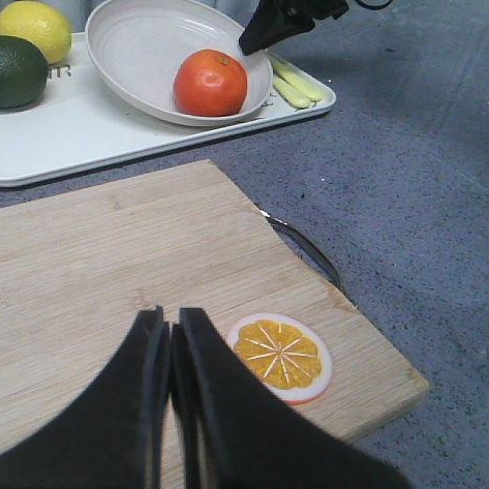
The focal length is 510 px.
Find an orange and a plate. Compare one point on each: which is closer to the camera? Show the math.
Orange: pixel (209, 88), depth ≈ 46.2 cm
Plate: pixel (141, 40), depth ≈ 56.5 cm
Comparison: 46.2 < 56.5
Answer: orange
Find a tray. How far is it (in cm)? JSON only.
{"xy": [81, 129], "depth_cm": 47.9}
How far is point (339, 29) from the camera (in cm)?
73.0
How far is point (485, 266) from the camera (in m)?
0.374
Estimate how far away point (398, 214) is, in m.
0.413
